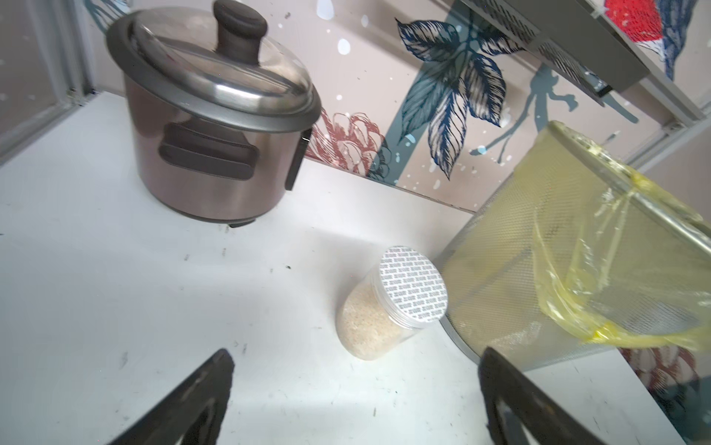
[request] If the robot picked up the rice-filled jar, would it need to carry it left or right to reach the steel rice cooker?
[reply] left
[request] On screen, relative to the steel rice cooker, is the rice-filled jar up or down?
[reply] down
